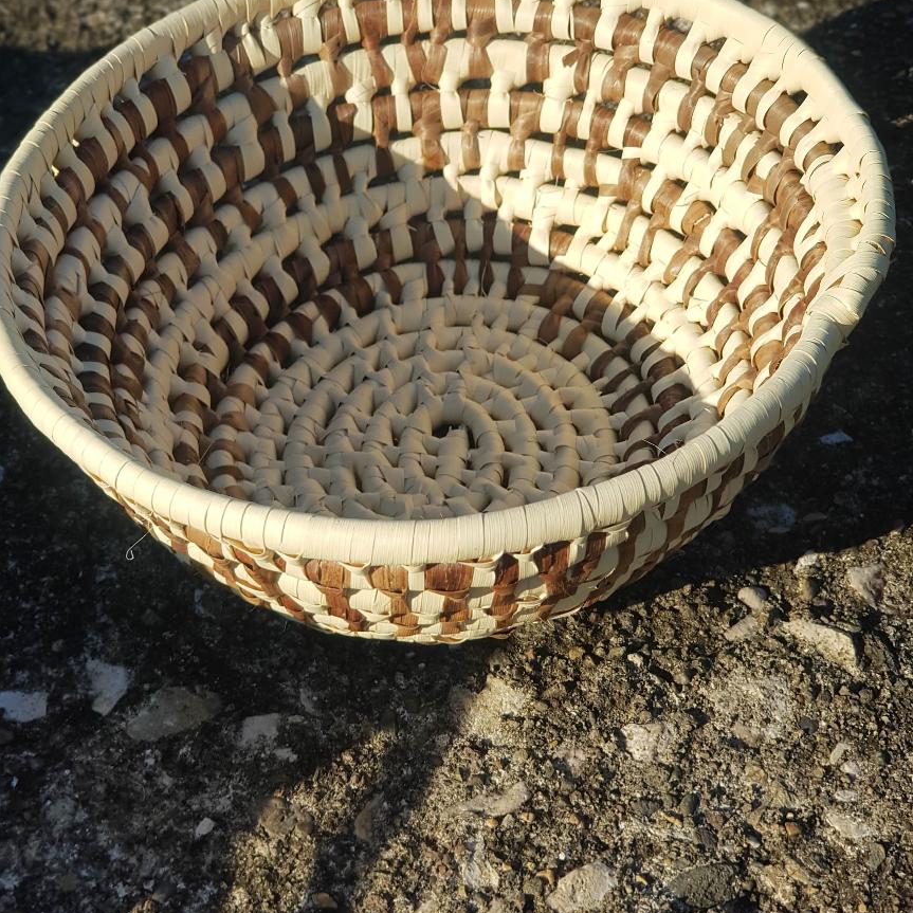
the basket rim depth ... 42.4 cm
the small rock at pixel (172,714) z-depth ... 49.9 cm
the woven basket at pixel (435,280) z-depth ... 58.5 cm
the point at (236,901) distance from lens ... 46.9 cm
depth reading for the point at (327,467) ... 53.4 cm
the small rock at pixel (172,714) to the basket rim at pixel (495,523) dist ... 11.7 cm
the point at (458,147) camera depth ... 57.9 cm
